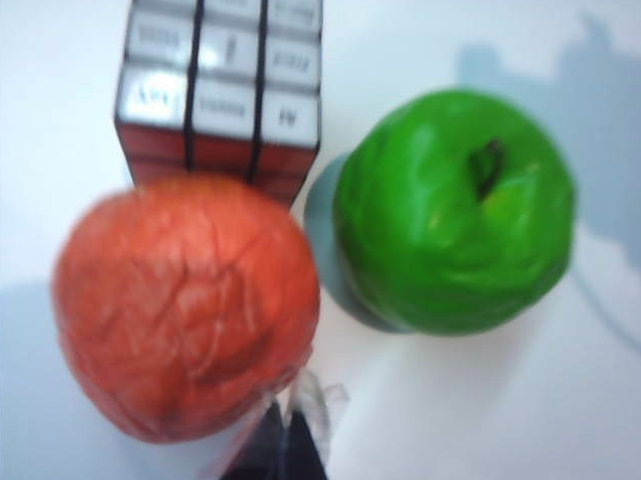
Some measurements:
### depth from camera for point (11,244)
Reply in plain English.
Point (11,244) sits 16.0 centimetres from the camera.

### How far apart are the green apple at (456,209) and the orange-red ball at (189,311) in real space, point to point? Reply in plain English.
The segment joining the green apple at (456,209) and the orange-red ball at (189,311) has a length of 7.6 centimetres.

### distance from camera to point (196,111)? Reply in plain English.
Along the camera's viewing axis, point (196,111) is 12.8 centimetres out.

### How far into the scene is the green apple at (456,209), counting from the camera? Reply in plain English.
The camera's distance to the green apple at (456,209) comes out to 12.8 centimetres.

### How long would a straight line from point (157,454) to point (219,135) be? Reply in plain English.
The direct distance between point (157,454) and point (219,135) works out to 10.6 centimetres.

